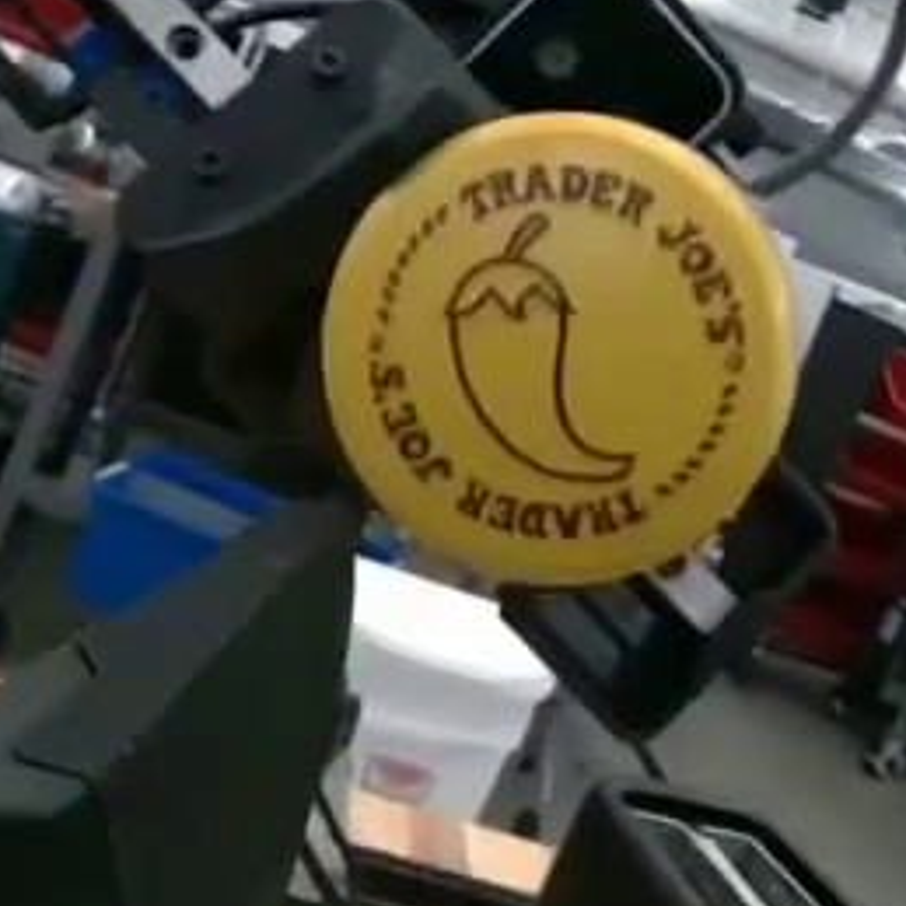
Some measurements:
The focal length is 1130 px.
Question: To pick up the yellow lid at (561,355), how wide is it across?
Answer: It measures about 0.048 metres.

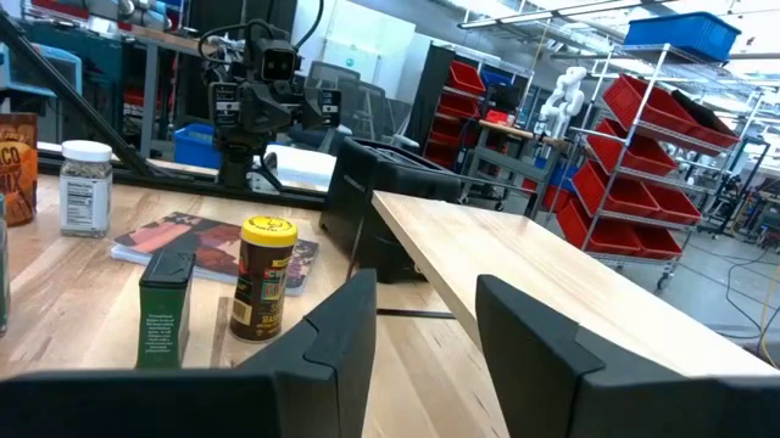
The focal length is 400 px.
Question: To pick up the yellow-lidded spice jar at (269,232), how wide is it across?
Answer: It measures about 0.039 metres.

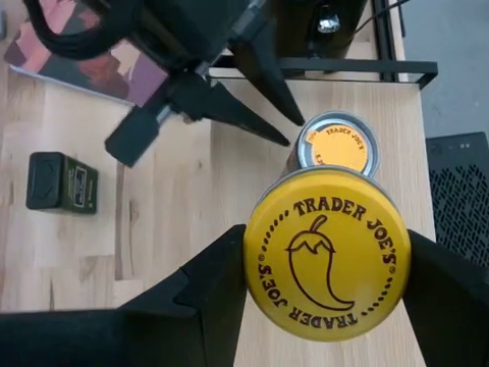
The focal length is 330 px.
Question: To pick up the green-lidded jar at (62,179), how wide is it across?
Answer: It measures about 0.078 metres.

